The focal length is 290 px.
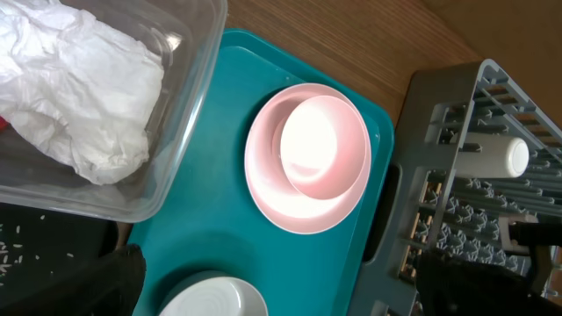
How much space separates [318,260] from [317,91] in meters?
0.23

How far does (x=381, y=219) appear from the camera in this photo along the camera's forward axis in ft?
1.36

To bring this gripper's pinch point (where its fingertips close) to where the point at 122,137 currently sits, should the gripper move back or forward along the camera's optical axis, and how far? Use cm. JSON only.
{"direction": "forward", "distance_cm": 15.9}

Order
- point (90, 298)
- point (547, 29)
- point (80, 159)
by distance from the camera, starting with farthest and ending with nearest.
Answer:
point (547, 29) > point (80, 159) > point (90, 298)

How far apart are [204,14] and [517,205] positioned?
0.73 m

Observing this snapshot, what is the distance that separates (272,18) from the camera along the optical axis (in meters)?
0.34

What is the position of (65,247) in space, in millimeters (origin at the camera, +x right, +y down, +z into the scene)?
(-199, 82, 259)

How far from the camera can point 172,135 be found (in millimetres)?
221

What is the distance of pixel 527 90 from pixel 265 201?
63.5 centimetres

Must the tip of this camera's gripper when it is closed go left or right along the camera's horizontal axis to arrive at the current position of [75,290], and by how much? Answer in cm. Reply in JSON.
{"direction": "left", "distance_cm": 4.6}

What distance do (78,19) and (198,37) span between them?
0.325 ft

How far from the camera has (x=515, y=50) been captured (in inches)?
19.85

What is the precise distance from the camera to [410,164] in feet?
1.33

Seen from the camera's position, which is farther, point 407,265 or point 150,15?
point 407,265

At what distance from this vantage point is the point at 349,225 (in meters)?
0.41

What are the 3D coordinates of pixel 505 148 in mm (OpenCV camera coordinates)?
(308, -14, 390)

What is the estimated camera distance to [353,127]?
388mm

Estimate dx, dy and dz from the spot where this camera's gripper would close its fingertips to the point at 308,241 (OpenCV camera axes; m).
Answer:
(0.036, 0.078, 0.288)

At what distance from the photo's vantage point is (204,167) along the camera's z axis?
1.035 feet

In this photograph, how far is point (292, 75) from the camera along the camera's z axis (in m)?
0.36

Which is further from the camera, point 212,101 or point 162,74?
point 212,101

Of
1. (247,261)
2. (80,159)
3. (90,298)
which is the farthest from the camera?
(247,261)

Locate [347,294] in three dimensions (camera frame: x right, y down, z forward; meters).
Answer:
(0.093, 0.194, 0.406)

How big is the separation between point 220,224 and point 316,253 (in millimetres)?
144

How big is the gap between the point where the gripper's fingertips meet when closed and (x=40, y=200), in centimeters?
16.2

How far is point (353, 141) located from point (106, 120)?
289mm

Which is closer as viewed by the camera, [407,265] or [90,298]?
[90,298]
